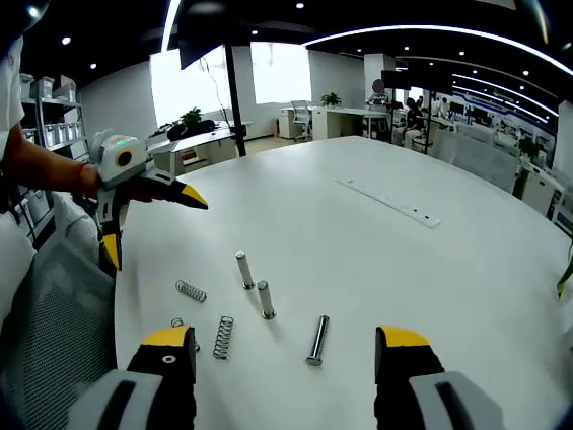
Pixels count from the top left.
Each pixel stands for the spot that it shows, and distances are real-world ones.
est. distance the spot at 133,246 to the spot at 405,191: 0.67 meters
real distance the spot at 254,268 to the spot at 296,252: 0.07 meters
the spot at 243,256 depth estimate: 0.25 meters
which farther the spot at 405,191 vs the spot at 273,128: the spot at 273,128
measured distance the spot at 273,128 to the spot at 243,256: 5.18 meters
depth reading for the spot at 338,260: 0.31 meters
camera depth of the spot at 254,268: 0.31 meters
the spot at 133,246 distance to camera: 0.38 meters
